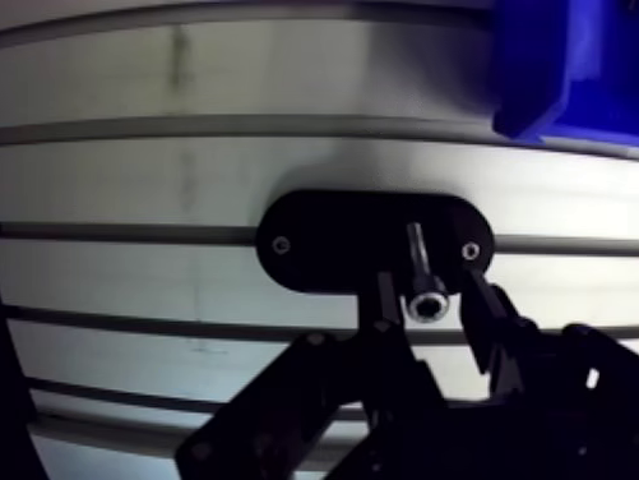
Along the optical axis, the point at <153, 420> lies beyond the point at <629, 165> by 6.1 cm.
Along the optical axis, the point at <226, 178> lies beyond the point at <611, 116> by 4.3 cm.
Judging by eye, the point at <334, 97> is 19.7 cm from the camera.
Measured from the camera, the point at <92, 127> is 21.1 cm away.
The point at <555, 199> is at a depth of 20.8 cm.
The distance of the point at <334, 97> from the point at <92, 127> is about 11.5 cm.
